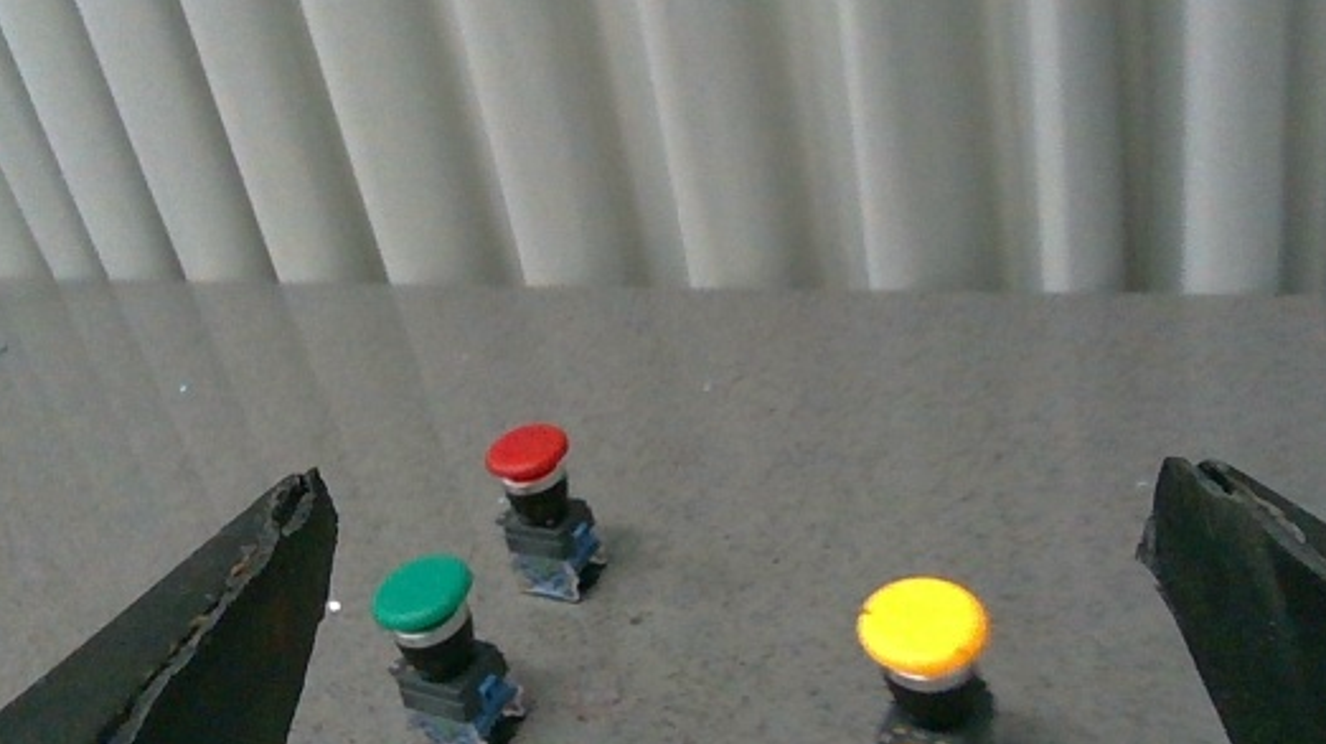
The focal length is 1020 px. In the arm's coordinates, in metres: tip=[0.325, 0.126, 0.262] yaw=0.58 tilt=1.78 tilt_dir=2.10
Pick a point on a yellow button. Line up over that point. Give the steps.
Yellow button: at (930, 697)
Going straight down, the gripper lands: below the picture
Gap right in the picture ≈ 0.048 m
Gap up in the picture ≈ 0.164 m
Picture right, in the arm's axes = (cos(yaw), sin(yaw)) = (cos(0.58), sin(0.58)) = (0.836, 0.548)
Picture up, in the arm's axes = (-sin(yaw), cos(yaw)) = (-0.548, 0.836)
Move = gap right * picture right + gap up * picture up = 0.048 * (0.836, 0.548) + 0.164 * (-0.548, 0.836) = (-0.050, 0.163) m
New position = tip + move = (0.325, 0.126) + (-0.050, 0.163) = (0.275, 0.289) m
Distance to move = sqrt((-0.050)^2 + 0.163^2) = 0.170 m
Lined up before moving (within 0.02 m)? 0.170 >= 0.02, so no
